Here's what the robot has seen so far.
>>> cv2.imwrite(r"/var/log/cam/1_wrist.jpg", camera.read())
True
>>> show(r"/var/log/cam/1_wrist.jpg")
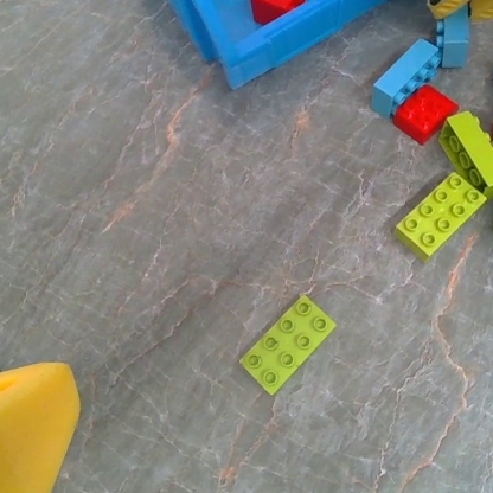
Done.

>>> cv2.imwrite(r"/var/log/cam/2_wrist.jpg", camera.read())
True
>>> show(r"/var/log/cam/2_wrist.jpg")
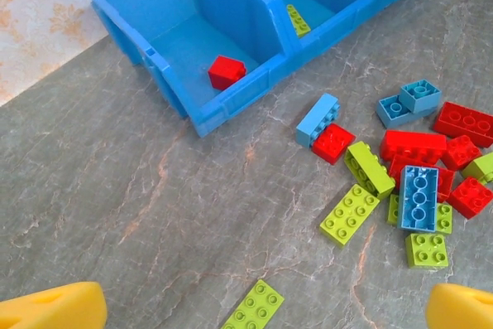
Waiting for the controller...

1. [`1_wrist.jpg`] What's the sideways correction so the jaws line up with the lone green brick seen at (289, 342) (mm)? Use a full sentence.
With respect to the gripper tips, the lateral displacement of the lone green brick seen at (289, 342) is 11 mm to the left.
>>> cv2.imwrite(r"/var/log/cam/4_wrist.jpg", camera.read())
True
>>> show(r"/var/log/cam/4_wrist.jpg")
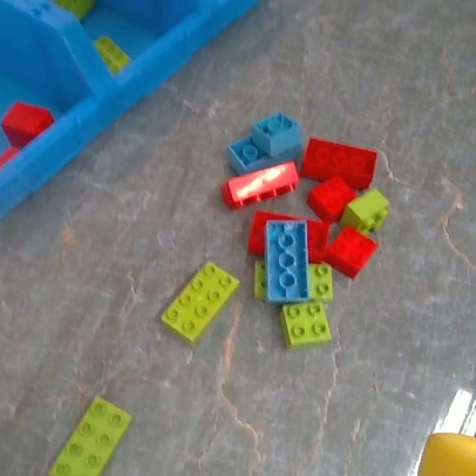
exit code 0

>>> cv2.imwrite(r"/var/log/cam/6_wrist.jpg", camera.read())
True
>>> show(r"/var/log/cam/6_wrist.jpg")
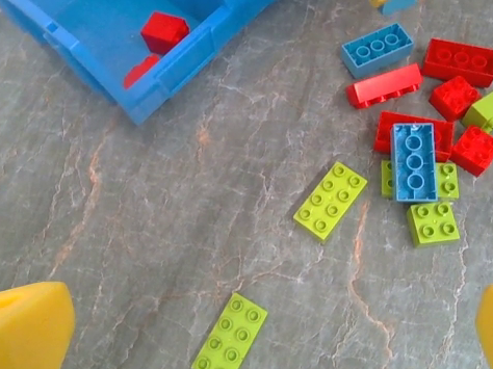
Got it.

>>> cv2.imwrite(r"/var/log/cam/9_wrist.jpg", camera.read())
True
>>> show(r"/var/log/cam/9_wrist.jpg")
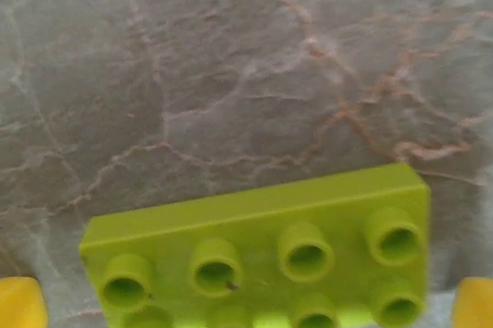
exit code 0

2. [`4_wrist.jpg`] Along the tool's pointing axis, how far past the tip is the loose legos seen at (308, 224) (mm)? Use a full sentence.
The forward offset of the loose legos seen at (308, 224) from the gripper's fingertips along the approach axis is 306 mm.
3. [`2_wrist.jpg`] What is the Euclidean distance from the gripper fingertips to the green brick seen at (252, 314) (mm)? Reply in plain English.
Distance from the fingertips to the green brick seen at (252, 314): 245 mm.
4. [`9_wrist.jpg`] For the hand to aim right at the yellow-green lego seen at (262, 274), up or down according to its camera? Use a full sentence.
From the wrist cam's viewpoint, getting the tool on the yellow-green lego seen at (262, 274) means going up.
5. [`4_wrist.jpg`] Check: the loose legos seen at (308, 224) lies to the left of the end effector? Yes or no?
No.
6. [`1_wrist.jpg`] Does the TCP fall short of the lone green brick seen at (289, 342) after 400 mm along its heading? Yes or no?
No.
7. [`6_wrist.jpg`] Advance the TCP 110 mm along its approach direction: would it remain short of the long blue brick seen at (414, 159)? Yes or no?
Yes.
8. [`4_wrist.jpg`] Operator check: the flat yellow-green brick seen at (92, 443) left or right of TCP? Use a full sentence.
To grasp the flat yellow-green brick seen at (92, 443), the jaws have to slide left.
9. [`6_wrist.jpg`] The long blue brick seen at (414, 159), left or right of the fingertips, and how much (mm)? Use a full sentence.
The lateral move that lines the hand up with the long blue brick seen at (414, 159) is 116 mm to the right.
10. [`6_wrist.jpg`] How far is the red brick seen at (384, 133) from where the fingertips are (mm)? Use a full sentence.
The red brick seen at (384, 133) sits 295 mm from the gripper's fingertips.
